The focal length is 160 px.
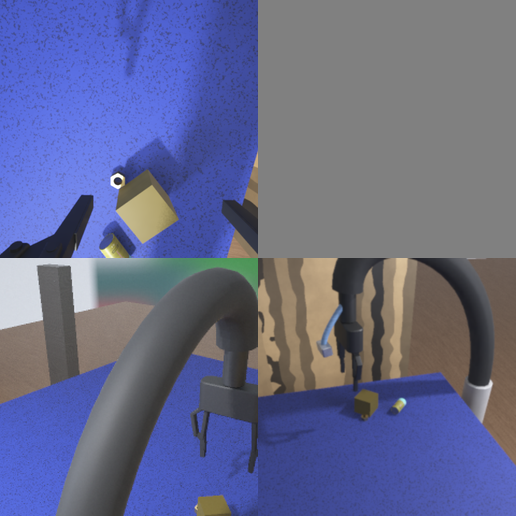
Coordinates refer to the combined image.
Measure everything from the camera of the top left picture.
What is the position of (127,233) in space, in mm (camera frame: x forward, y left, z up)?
(242, 2, -157)

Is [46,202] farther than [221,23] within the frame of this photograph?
Yes

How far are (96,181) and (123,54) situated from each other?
180mm

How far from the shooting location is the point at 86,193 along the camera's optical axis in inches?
9.31

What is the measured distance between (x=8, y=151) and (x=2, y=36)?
155 mm

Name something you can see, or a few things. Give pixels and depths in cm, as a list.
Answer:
- nut (116, 183): 22.8 cm
- cube (145, 206): 18.3 cm
- battery (116, 255): 21.9 cm

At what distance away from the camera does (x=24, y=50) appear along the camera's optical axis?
0.714ft

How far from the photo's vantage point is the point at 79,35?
0.704ft

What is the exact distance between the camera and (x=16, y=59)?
0.219 meters

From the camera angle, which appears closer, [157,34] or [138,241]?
[157,34]

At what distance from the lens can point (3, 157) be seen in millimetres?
233

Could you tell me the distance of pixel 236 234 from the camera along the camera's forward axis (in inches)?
25.90

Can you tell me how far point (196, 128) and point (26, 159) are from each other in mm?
243

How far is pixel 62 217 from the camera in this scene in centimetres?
24.1

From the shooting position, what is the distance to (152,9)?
210 millimetres

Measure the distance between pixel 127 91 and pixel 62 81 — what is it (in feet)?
0.291

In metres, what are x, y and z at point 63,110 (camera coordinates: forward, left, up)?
(0.225, 0.090, 0.026)
